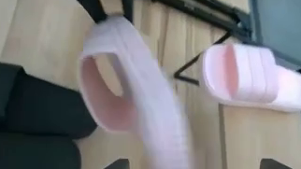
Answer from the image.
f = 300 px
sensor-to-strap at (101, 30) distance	11.6 inches
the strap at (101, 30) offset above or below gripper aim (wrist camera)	1.2 inches up
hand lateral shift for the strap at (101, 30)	3.1 inches to the left
